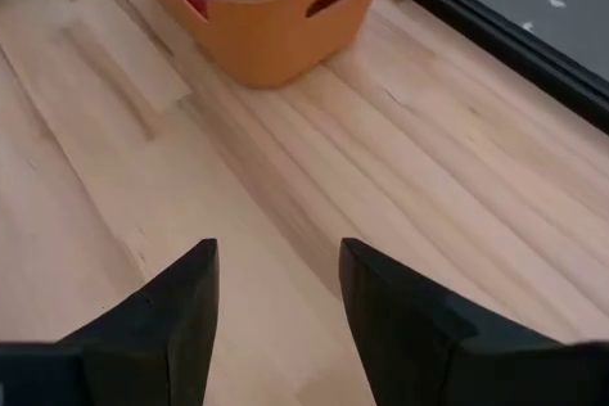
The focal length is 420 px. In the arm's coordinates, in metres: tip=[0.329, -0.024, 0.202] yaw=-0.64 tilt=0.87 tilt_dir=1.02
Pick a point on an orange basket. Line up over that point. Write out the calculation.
Orange basket: at (269, 36)
Where the gripper would land: (293, 352)
Error right in the image ≈ -0.006 m
Error up in the image ≈ 0.224 m
Image right, in the arm's axes = (cos(yaw), sin(yaw)) = (cos(-0.64), sin(-0.64)) = (0.802, -0.597)
Image up, in the arm's axes = (-sin(yaw), cos(yaw)) = (0.597, 0.802)
Move = error right · image right + error up · image up = -0.006 · (0.802, -0.597) + 0.224 · (0.597, 0.802) = (0.129, 0.183) m
New position = tip + move = (0.329, -0.024) + (0.129, 0.183) = (0.458, 0.159) m
Length of the move = √(0.129² + 0.183²) = 0.224 m
Lined up to begin with (within 0.02 m)? 0.224 ≥ 0.02, so no
